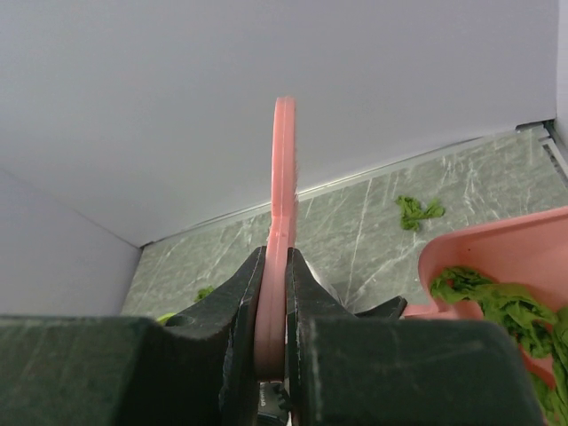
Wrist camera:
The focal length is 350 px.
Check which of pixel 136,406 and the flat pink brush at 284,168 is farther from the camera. The flat pink brush at 284,168.
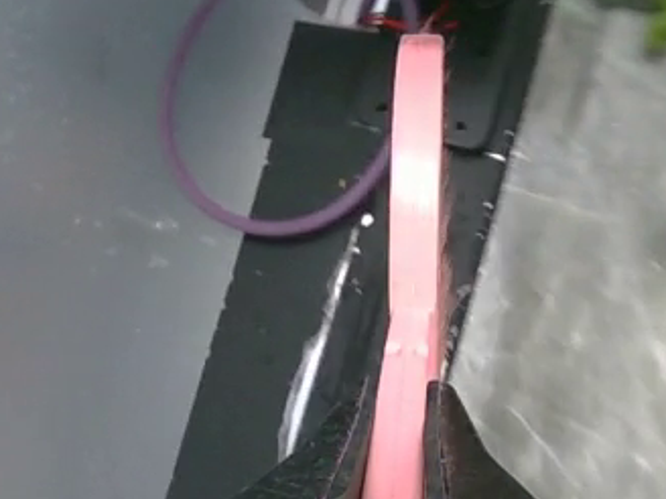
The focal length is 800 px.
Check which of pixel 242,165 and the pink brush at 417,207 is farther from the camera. Pixel 242,165.
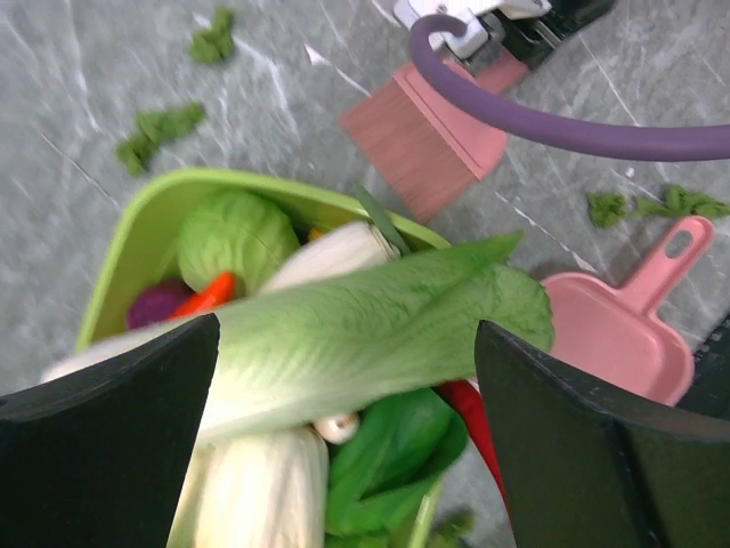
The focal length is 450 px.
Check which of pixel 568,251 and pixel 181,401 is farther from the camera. Pixel 568,251.
